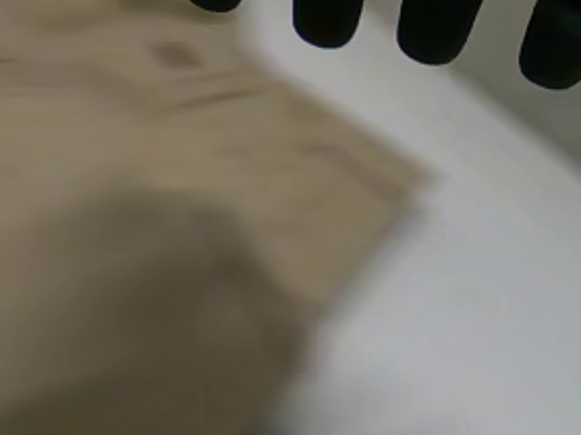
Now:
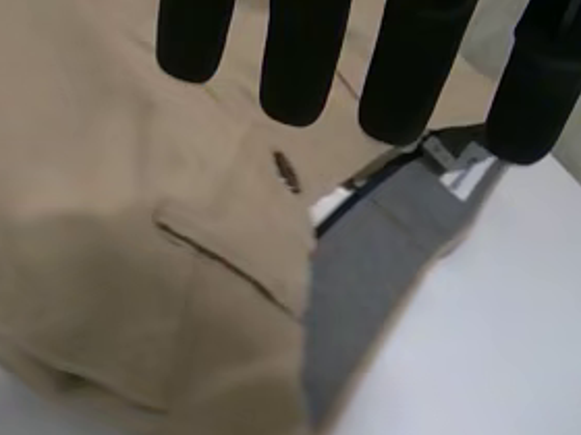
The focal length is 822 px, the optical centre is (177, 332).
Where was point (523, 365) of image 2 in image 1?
out of view
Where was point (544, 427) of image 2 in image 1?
out of view
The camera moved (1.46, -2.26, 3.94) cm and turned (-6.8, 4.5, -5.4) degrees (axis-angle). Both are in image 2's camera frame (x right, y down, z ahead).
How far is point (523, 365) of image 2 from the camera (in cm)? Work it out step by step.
Same point in image 1: out of view, so can't triangulate
Estimated depth: about 35.4 cm
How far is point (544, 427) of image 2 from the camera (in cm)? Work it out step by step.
Same point in image 1: out of view, so can't triangulate
Estimated depth: about 32.9 cm
